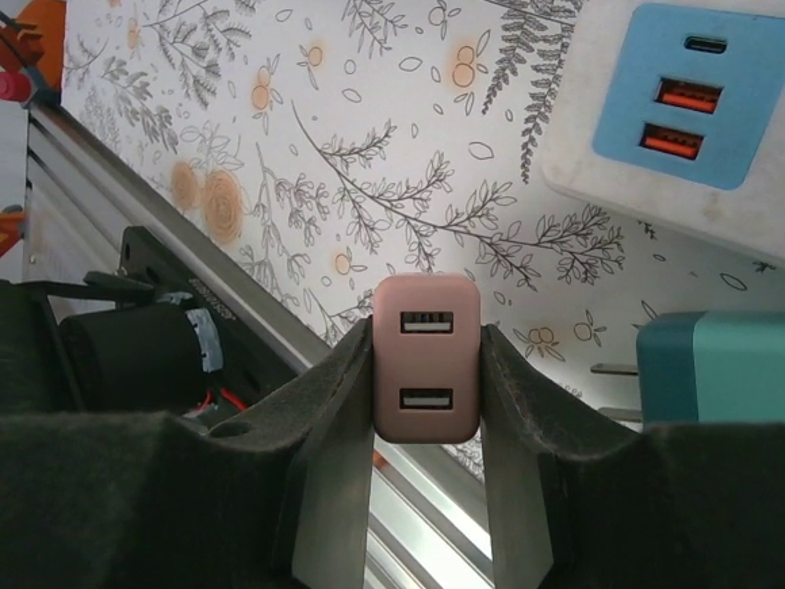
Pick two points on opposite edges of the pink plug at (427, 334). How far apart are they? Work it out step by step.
Real span ≈ 4.0 cm
Opposite edges: (427, 275), (427, 443)
Span in the image = 443 - 275 = 168 px
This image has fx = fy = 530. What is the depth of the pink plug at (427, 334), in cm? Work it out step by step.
Depth = focal length · real span / span in the image = 530 · 4.0 / 168 = 12.6 cm
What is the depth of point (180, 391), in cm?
26.9
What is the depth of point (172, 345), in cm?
26.8
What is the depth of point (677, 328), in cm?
12.7
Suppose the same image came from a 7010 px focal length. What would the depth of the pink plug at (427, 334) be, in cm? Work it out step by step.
Depth = focal length · real span / span in the image = 7010 · 4.0 / 168 = 166.9 cm
